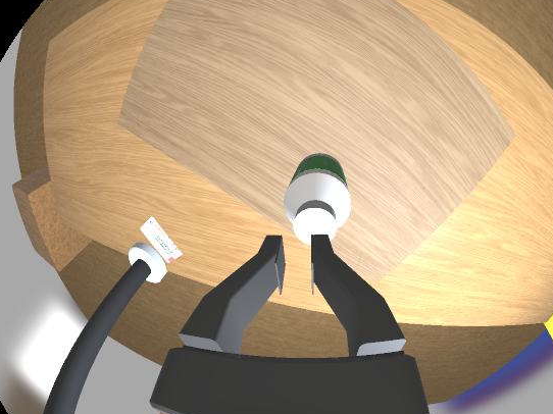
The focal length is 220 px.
* **wrist-cam TCP alignment to the bottle (cm):** right 1, then up 2
* **sideways and up-down gripper shift to the spot at (253, 63) (cm):** left 6, then up 14
* **horizontal and vertical TCP correction for the spot at (189, 61) (cm):** left 14, then up 16
